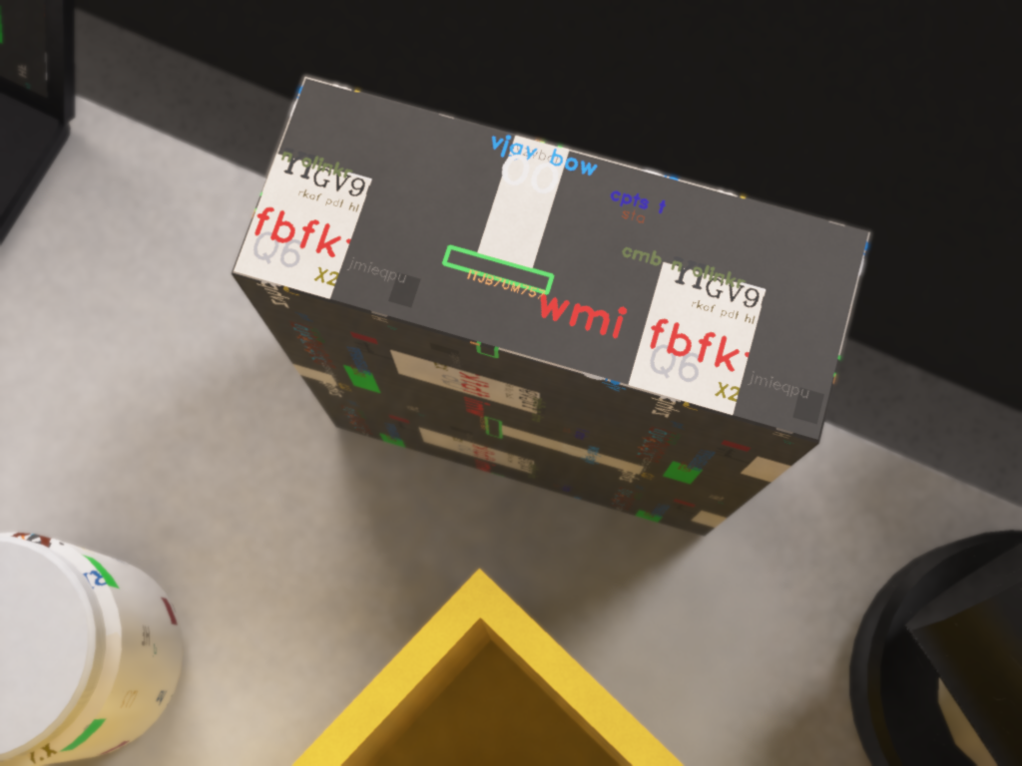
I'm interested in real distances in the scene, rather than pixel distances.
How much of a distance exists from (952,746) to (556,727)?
0.155 m

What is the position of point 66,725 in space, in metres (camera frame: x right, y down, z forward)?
(-0.150, 0.116, 0.419)

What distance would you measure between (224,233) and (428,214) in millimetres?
247

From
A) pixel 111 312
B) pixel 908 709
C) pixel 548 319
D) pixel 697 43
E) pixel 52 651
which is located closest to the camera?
pixel 548 319

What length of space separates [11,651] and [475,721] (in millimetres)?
188

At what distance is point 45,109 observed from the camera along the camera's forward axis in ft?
1.861

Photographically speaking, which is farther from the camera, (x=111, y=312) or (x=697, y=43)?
(x=697, y=43)

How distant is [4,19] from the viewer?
1.779ft

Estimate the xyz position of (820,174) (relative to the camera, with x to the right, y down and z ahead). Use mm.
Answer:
(231, -156, 925)

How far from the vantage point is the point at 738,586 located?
20.80 inches

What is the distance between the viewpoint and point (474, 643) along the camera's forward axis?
1.444 ft

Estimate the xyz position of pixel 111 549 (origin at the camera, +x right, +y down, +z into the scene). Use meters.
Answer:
(-0.172, 0.071, 0.533)

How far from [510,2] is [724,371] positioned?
62.0 cm

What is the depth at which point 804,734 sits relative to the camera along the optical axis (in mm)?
514

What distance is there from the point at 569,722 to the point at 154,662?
0.552 ft

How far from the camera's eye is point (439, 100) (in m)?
1.102

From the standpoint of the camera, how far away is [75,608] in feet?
1.376

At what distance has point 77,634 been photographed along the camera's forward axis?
16.43 inches

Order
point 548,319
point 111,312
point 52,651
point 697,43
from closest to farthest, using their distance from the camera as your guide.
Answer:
point 548,319, point 52,651, point 111,312, point 697,43

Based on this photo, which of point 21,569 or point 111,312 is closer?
point 21,569

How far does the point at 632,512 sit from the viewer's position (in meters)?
0.528

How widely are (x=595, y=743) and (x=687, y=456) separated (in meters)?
0.172
